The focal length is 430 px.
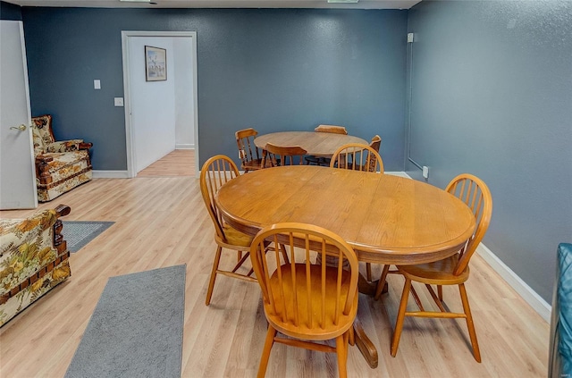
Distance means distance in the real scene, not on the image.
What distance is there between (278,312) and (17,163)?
384 centimetres

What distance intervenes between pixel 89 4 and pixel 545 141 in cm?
519

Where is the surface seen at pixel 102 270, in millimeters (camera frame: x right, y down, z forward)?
(-1313, 581, 3059)

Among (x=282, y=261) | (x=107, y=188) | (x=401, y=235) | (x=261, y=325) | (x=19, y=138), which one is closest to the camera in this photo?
(x=401, y=235)

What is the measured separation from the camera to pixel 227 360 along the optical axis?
2.08 m

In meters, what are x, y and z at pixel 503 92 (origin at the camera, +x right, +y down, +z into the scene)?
(1.54, -0.68, 3.04)

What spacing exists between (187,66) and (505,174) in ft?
20.9

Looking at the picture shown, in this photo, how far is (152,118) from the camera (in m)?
6.71

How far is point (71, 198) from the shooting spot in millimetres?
4902

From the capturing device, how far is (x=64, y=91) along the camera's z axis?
5.62m

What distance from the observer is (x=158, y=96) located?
7000 mm

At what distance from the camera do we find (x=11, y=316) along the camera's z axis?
2.38 meters

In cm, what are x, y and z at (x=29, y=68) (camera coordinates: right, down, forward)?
(-334, -157, 556)

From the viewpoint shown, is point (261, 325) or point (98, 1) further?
point (98, 1)

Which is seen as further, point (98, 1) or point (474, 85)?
point (98, 1)

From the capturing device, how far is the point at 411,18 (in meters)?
5.32

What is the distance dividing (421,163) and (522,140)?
2296 millimetres

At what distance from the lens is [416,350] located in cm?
217

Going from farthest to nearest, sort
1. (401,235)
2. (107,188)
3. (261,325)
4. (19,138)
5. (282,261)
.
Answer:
(107,188), (19,138), (282,261), (261,325), (401,235)

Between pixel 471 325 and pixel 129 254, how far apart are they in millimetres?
2478

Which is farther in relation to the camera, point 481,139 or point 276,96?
point 276,96

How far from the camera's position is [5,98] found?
13.6 ft

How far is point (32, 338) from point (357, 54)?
4.71m
